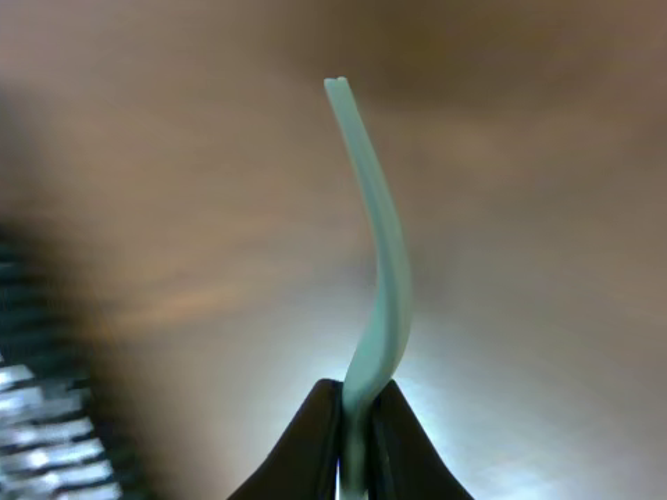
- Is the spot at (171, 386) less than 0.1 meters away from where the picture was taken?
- No
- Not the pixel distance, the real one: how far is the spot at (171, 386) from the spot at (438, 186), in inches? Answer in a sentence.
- A string stretched from the spot at (171, 386) to the spot at (438, 186) would measure 7.3 inches.
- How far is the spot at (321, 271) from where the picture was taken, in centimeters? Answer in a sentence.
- The estimated depth of the spot at (321, 271) from the camera is 23.6 centimeters.
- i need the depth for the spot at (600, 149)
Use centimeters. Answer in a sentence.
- Seen from the camera, the spot at (600, 149) lies at a depth of 20.4 centimeters.
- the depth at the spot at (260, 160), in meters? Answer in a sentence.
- From the lens, the spot at (260, 160) is about 0.236 meters away.
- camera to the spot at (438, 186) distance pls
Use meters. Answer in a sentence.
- In camera coordinates, the spot at (438, 186) has a depth of 0.220 meters.
